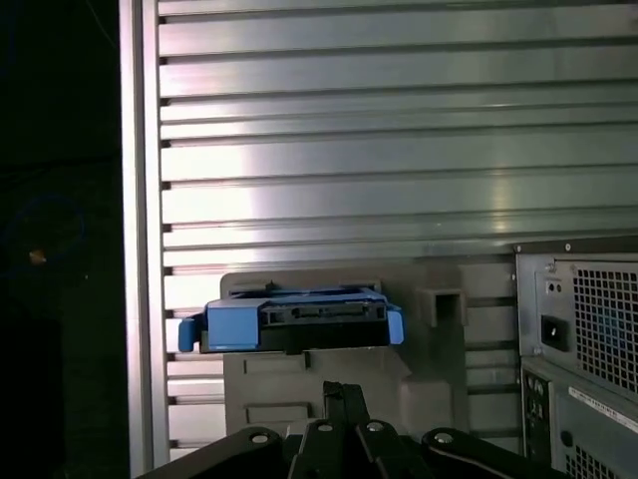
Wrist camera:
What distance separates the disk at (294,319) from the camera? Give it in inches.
Approximately 8.2 inches
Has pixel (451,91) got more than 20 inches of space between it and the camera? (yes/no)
No
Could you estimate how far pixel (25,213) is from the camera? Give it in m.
Approximately 1.172 meters
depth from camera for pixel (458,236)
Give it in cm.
Approximately 36.2 centimeters
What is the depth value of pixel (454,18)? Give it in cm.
Approximately 36.6 centimeters
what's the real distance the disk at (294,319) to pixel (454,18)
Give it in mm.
Approximately 329 millimeters
